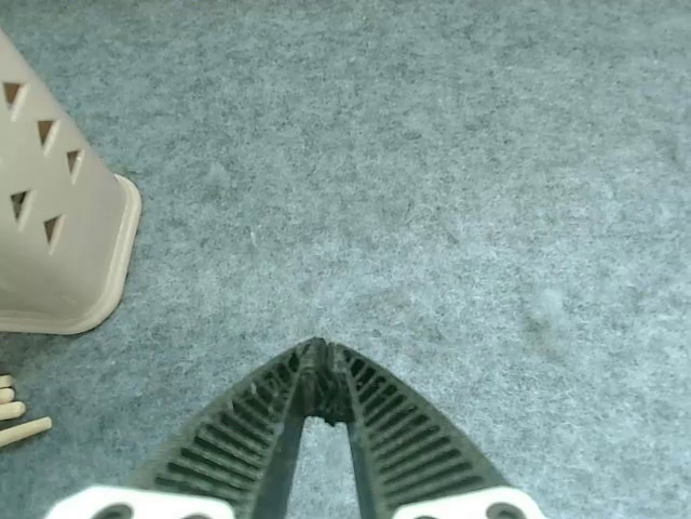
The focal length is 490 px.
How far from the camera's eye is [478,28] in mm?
256

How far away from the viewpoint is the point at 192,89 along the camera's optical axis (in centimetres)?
24.1

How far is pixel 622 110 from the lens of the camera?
0.234m

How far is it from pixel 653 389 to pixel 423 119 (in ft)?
0.486

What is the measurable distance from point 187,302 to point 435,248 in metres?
0.104

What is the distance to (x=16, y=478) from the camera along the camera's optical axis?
170 mm

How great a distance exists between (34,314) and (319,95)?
0.503 feet

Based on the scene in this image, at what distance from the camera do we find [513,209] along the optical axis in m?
0.212

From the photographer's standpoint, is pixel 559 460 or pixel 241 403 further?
pixel 559 460

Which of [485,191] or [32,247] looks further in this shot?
[485,191]

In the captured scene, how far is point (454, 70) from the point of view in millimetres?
245

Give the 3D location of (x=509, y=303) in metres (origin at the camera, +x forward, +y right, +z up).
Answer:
(0.194, 0.060, -0.017)

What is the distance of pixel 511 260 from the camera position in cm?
20.2

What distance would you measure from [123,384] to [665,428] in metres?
0.198

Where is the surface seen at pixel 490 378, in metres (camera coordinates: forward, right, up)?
(0.182, 0.050, -0.044)

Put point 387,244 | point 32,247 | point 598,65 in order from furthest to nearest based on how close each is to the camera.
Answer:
point 598,65 > point 387,244 > point 32,247

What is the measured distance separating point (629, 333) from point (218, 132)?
19.7 cm

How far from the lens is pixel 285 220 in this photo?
0.210 meters

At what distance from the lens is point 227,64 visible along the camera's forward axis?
0.247 meters

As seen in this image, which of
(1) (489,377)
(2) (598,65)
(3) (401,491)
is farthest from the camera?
(2) (598,65)

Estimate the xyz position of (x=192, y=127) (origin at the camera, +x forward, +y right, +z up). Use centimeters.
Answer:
(23.1, -7.8, 6.3)

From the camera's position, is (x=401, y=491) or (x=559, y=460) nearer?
(x=401, y=491)

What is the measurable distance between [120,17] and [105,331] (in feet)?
0.575
